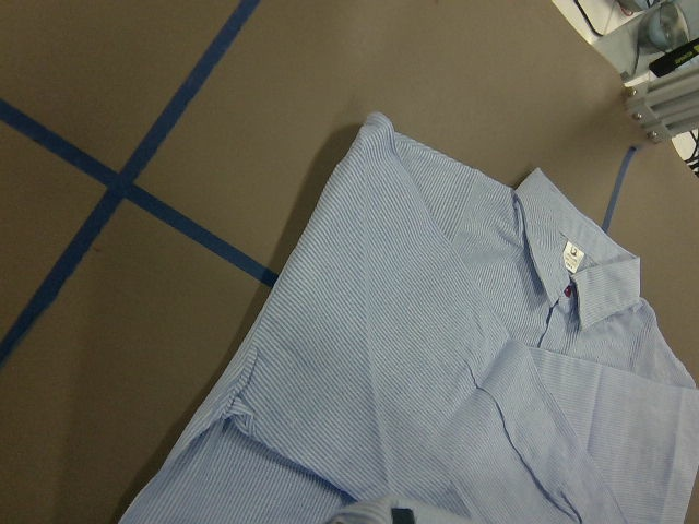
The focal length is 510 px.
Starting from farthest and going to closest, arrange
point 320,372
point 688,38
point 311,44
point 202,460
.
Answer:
point 688,38, point 311,44, point 320,372, point 202,460

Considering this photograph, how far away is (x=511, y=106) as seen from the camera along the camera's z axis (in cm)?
47.5

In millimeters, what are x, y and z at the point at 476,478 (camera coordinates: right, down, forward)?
(100, 169, 401)

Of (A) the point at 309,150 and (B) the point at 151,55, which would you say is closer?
(B) the point at 151,55

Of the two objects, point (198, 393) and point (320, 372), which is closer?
point (198, 393)

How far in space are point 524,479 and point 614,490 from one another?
0.12 meters

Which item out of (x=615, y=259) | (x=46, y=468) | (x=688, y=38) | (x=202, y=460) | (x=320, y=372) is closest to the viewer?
(x=46, y=468)

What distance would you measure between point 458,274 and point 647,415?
11.25 inches

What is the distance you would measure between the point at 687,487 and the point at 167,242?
0.58 m

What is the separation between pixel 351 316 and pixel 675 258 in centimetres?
44.6

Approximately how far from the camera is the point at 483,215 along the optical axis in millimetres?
443

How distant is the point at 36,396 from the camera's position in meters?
0.27

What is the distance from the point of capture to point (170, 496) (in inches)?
11.56

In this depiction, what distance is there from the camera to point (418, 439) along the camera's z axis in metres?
0.37

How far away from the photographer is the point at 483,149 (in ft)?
1.48

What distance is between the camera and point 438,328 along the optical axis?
40.2cm

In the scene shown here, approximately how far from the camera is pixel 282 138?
35.4 cm

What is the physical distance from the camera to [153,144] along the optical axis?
0.31 meters

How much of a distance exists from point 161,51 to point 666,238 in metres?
0.56

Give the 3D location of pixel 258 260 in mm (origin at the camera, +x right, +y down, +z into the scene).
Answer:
(-61, -3, 337)

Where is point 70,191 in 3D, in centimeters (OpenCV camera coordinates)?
(-15.7, -4.1, 28.5)

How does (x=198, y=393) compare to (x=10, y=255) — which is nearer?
(x=10, y=255)

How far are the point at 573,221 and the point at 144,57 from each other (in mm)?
403
